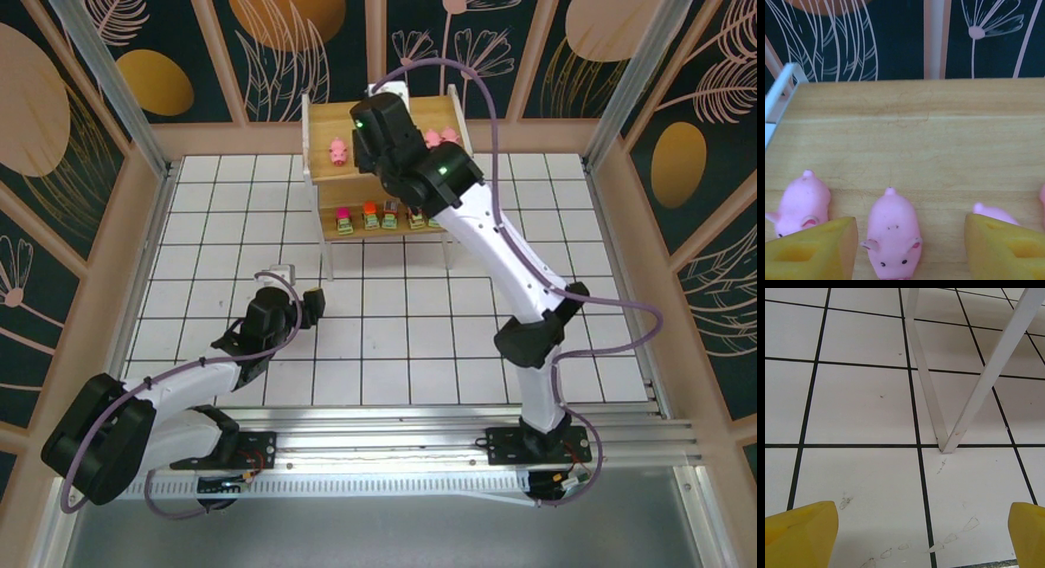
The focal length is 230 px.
Q1. How far to go forward till I'm level with the white shelf leg located at [929, 404], in m? A rough figure will do.
A1. 0.16 m.

Q2. If the jaws kept going straight ahead, would they pass within 0.03 m of the white shelf leg located at [929, 404]?
A2. Yes.

